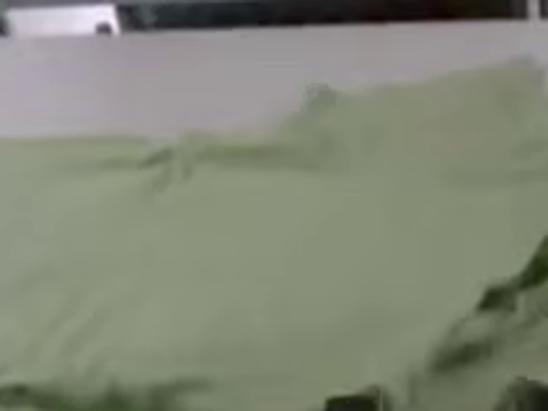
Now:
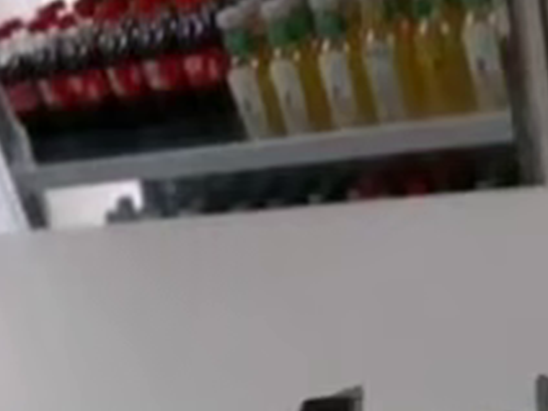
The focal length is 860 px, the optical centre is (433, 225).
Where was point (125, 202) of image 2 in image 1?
[104, 29]
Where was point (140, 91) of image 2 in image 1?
out of view
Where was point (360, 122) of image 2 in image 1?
out of view
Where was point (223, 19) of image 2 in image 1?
out of view
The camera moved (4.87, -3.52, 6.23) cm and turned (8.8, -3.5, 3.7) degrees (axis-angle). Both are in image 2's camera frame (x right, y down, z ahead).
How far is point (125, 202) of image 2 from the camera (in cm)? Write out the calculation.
Match in image 1: (104, 29)
Lens distortion: small
Without the rotation = (104, 29) rotated by (-8.8, 3.5, -3.7) degrees = (162, 186)
Parallax in x = 162 − 125 = 37 px
Pixels from centre = 162 − 433 = -271 px
Depth = (focal length × move right − pixels from centre × move ahead) ÷ parallax = (860 × 4.87 − (-271) × 6.23) ÷ 37 = (4188.2 − (-1688.33)) ÷ 37 = 5876.53 ÷ 37 = 158.8 cm
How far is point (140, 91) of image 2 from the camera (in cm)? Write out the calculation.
Match in image 1: out of view, so can't triangulate
Estimated depth ≈ 130.1 cm
